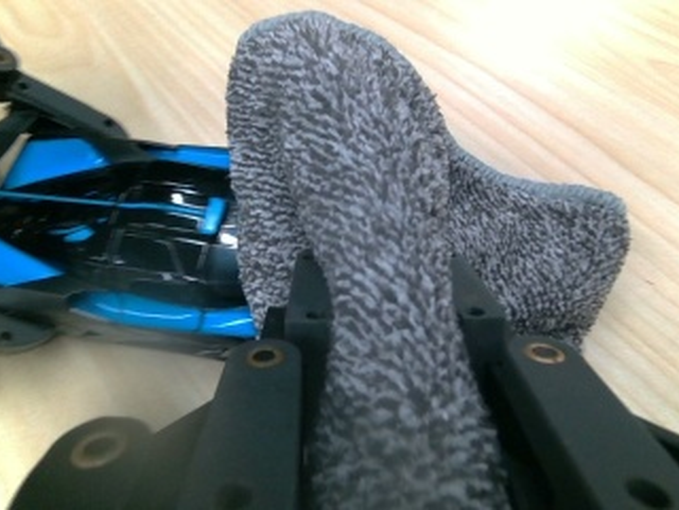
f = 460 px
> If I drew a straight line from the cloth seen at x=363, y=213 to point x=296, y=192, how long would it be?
1.6 cm
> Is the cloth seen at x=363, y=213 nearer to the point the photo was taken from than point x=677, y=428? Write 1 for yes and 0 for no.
1
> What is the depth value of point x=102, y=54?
21.2 cm
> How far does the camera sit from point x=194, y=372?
14.2 cm
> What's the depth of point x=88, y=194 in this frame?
13.8 cm
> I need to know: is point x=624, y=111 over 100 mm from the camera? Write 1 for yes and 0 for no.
1
